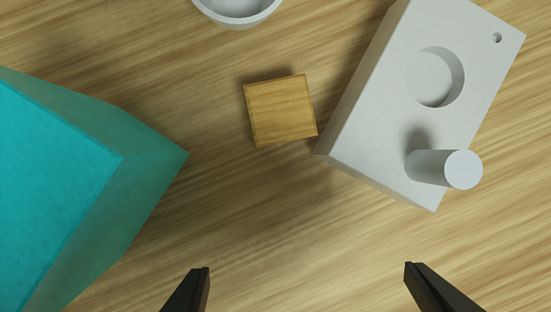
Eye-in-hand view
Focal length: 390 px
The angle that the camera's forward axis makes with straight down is 5 degrees.
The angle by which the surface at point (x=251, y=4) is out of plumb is 90 degrees.
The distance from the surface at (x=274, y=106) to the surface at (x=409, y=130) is 60 mm.
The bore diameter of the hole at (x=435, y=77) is 27 mm.
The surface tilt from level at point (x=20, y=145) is 0 degrees.
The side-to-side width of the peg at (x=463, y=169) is 14 mm.
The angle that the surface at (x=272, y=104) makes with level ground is 0 degrees.
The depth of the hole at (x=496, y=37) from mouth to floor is 4 mm.
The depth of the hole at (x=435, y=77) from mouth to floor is 10 mm.
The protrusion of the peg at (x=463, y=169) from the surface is 34 mm.
